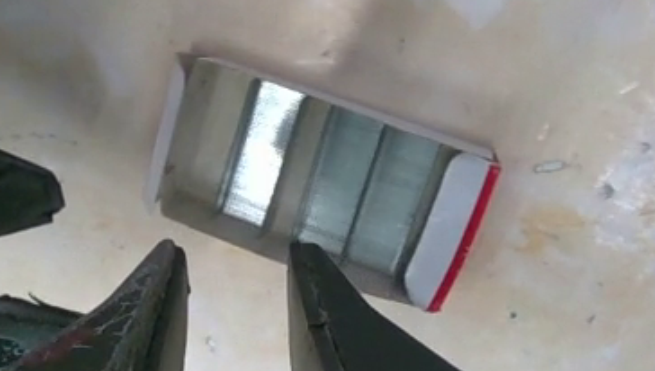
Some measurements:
Is the gap between the camera and point (x=492, y=101) smaller than 7 centimetres? Return a boolean.
Answer: False
camera to point (x=168, y=56) distance pls
(in cm)
Answer: 18.1
How far is point (x=396, y=222) from where the picture was taken? (in cm)
Answer: 17.7
Given 7.6 centimetres, is point (x=62, y=27) nearer the camera than that? Return a boolean.
Answer: False
Work out how far point (x=161, y=94) is from point (x=62, y=27). (in cm)
Answer: 3.0
Please report the distance between the lens and point (x=128, y=26). (in cm)
Answer: 18.0
